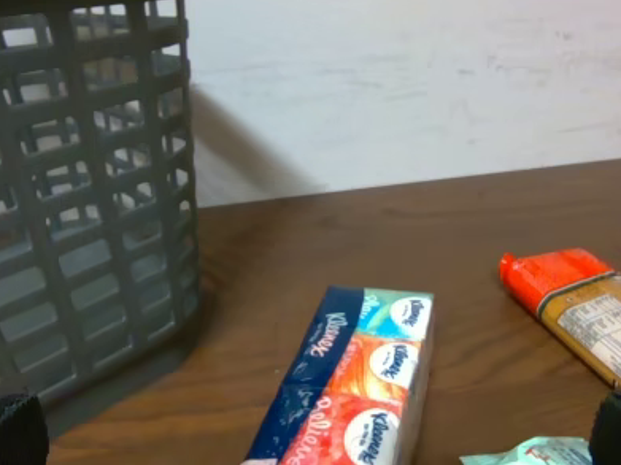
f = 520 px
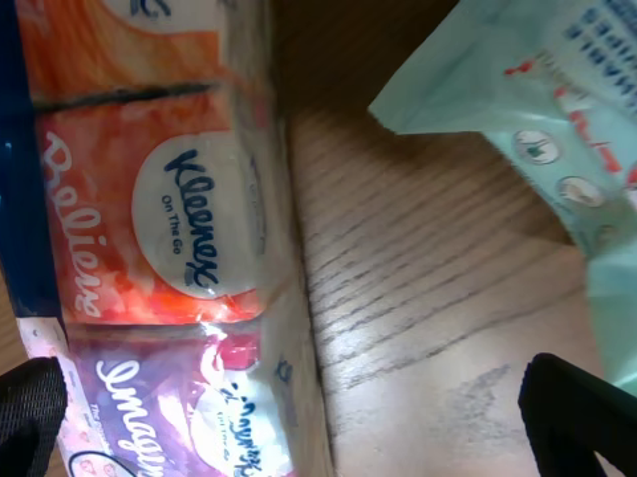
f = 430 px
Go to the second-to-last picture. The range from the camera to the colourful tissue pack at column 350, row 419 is 244 mm.
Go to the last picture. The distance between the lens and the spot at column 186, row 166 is 88 mm.
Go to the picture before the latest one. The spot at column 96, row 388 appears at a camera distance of 324 mm.
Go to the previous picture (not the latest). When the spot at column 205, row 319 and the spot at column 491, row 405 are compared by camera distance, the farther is the spot at column 205, row 319.
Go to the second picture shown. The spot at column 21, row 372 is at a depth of 81 mm.
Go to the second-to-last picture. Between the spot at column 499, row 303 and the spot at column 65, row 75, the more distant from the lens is the spot at column 499, row 303.
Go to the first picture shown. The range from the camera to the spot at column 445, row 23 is 573 mm.
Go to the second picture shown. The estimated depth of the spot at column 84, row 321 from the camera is 101 mm.
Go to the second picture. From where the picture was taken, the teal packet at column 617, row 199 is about 104 mm away.
